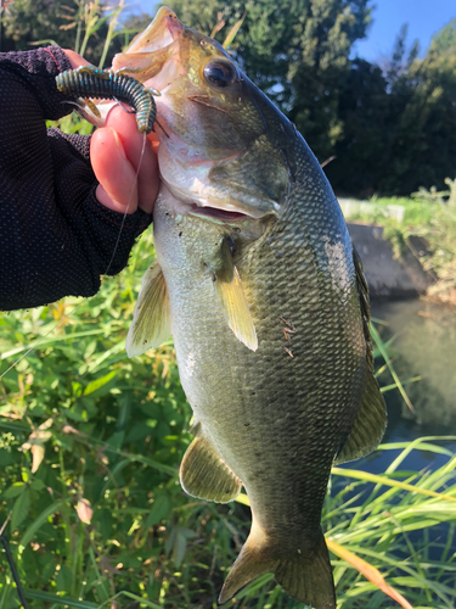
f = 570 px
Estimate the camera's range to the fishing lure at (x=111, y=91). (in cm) 27.1 centimeters.
